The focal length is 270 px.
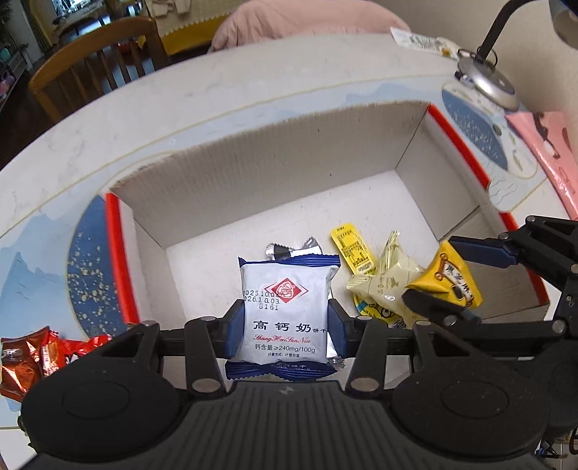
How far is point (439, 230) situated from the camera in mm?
254

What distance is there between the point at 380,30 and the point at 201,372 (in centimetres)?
73.0

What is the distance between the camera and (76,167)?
28.9 cm

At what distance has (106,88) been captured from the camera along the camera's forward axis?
648mm

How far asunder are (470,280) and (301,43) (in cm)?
47.6

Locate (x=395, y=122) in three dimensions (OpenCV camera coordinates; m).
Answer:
(0.099, -0.108, 0.215)

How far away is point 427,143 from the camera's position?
22.3 cm

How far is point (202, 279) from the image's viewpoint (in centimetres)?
24.0

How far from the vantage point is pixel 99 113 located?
1.081 ft

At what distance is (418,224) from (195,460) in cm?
29.0

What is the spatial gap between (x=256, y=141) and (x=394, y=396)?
6.82 inches

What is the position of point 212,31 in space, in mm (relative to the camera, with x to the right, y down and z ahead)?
(-480, -1361, 1327)

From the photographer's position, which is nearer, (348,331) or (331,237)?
(348,331)

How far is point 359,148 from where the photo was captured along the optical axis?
0.769ft

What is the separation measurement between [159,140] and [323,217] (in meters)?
0.230

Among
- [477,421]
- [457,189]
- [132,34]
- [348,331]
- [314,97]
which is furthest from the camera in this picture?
[132,34]

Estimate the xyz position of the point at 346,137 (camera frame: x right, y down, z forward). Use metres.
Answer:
(0.051, -0.088, 0.214)

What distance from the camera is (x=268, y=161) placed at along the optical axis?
205 millimetres

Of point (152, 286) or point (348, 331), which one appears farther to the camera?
point (152, 286)

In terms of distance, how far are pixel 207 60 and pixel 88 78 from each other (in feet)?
1.860

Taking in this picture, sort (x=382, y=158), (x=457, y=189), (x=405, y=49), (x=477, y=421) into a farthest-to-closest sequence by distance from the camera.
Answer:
(x=405, y=49), (x=382, y=158), (x=457, y=189), (x=477, y=421)

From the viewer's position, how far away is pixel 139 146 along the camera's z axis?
30.1cm
